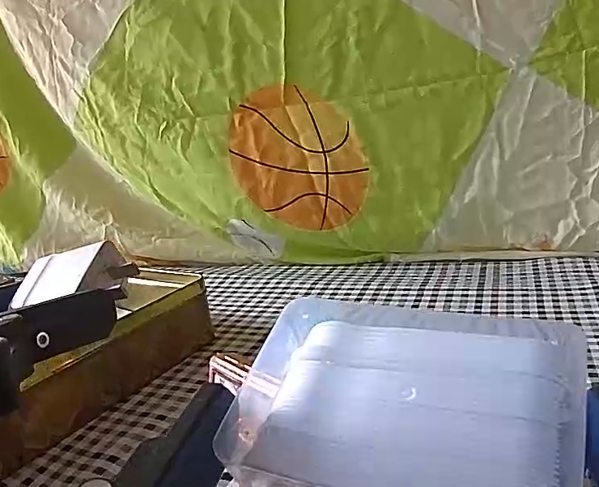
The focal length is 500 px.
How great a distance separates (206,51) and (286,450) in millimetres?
505

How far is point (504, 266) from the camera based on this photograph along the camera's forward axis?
0.489 metres

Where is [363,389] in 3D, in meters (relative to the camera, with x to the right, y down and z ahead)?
(0.014, 0.034, 0.112)

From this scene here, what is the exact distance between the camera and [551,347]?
0.343 ft

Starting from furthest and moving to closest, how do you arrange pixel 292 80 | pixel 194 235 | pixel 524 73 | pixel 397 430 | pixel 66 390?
pixel 194 235, pixel 292 80, pixel 524 73, pixel 66 390, pixel 397 430

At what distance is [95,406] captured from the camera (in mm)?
297

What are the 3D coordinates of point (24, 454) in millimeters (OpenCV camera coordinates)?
(-170, 120, 245)

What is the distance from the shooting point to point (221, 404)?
0.361 ft

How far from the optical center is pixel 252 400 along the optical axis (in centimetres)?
11.8

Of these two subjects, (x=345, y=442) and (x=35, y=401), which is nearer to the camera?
(x=345, y=442)

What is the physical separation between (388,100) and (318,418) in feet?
1.419

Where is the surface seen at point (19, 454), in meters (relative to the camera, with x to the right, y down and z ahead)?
(-0.173, 0.119, 0.242)

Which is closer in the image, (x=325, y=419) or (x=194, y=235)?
(x=325, y=419)

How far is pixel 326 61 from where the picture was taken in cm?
49.6

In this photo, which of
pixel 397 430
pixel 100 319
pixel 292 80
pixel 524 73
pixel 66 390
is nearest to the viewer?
pixel 397 430

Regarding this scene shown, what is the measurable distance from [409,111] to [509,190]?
13.2 centimetres

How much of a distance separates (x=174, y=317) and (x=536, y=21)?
0.440 m

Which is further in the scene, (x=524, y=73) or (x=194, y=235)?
(x=194, y=235)

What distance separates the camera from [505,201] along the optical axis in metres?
0.484

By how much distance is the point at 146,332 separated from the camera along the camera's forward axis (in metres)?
0.340

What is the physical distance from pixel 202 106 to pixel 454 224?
0.307 metres

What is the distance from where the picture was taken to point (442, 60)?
467mm

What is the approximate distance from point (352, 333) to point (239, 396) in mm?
33
